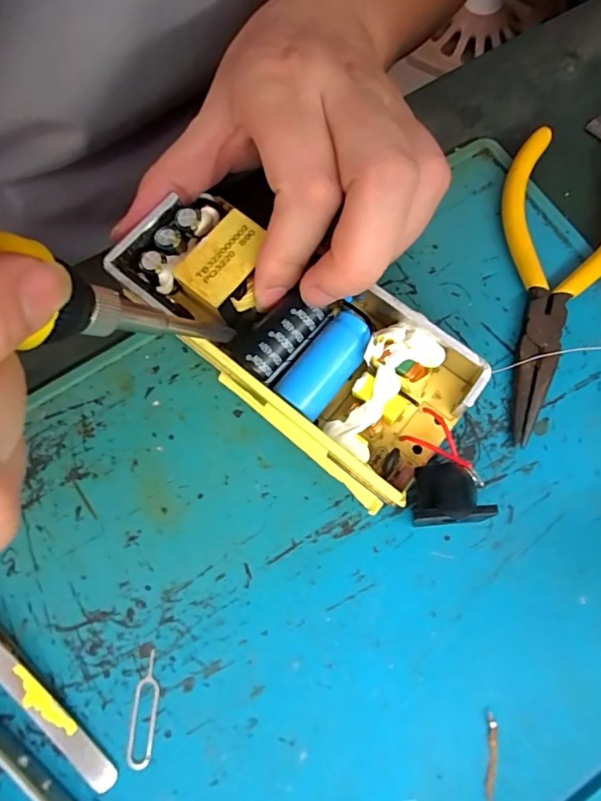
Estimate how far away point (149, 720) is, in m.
0.149
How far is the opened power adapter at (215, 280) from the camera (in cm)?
17.0
